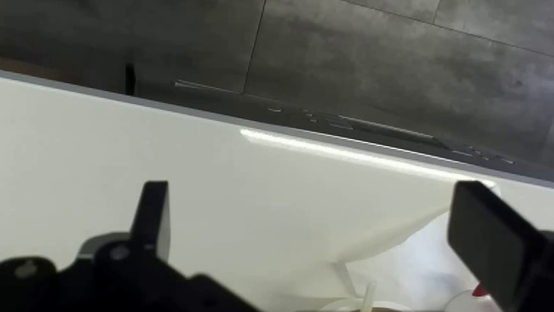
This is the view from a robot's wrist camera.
Q1. Give me the range from the camera to the white counter seen at x=3, y=174. (in cm) A rough figure will do.
A1. 42cm

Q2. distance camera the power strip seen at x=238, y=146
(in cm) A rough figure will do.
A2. power strip not found

